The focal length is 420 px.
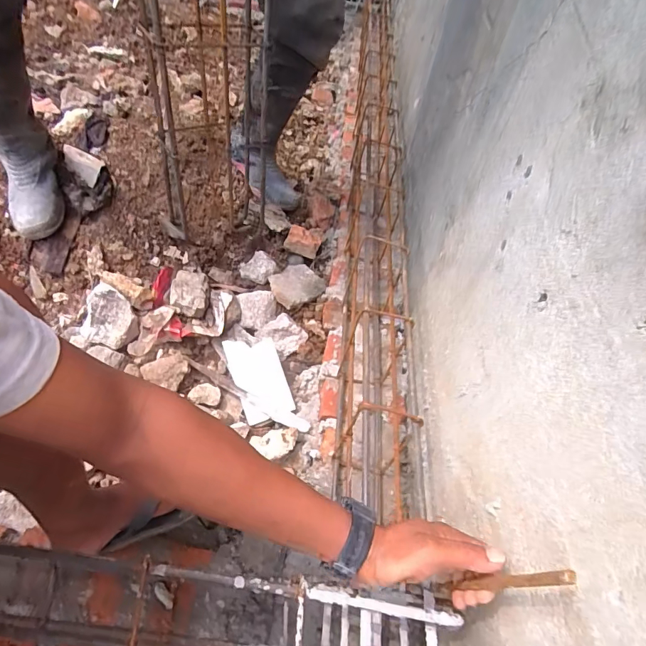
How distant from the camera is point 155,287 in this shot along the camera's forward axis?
844 mm

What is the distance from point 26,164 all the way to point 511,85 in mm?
880

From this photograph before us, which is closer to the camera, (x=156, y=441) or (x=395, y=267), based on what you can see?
(x=156, y=441)

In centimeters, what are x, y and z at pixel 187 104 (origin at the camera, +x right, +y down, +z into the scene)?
(-40.2, -64.2, 119.1)

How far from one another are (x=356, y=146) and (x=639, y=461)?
123.6 cm

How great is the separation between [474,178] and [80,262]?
761 millimetres

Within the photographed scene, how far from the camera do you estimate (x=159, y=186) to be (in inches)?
37.07

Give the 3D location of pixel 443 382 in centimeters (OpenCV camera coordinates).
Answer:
(17.6, 8.7, 64.5)

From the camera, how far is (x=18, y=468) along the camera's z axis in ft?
1.434

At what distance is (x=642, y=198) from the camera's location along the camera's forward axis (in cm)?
31.5

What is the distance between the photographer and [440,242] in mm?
780

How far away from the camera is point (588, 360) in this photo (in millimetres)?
348

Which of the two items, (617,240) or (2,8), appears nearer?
(617,240)

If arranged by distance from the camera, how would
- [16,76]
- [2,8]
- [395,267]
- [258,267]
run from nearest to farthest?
1. [2,8]
2. [16,76]
3. [258,267]
4. [395,267]

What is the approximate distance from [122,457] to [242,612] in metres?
0.396

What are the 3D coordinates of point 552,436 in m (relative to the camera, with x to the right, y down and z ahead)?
(0.195, 0.097, 0.382)

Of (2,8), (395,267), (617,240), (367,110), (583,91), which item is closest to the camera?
(617,240)

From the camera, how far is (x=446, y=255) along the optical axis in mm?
740

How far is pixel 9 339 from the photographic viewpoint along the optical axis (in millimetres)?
252

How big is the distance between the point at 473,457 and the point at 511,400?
0.105 metres

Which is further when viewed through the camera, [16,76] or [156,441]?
[16,76]

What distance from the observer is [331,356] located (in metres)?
0.873

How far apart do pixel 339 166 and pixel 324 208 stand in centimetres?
23.8
